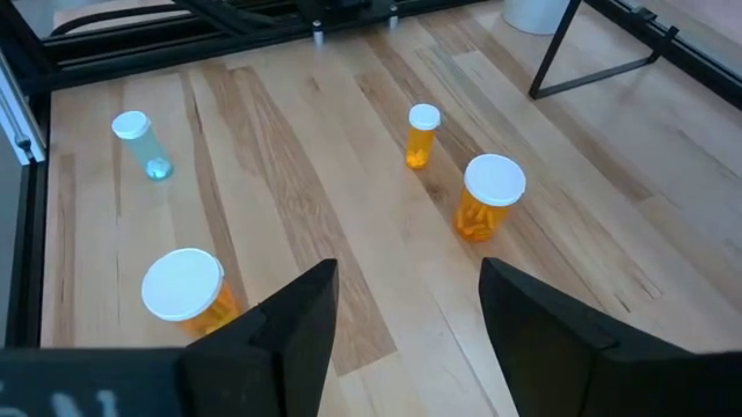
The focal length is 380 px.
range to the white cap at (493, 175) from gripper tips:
19 cm
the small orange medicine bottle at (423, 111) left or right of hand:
right
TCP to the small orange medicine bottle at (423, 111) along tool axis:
24 cm
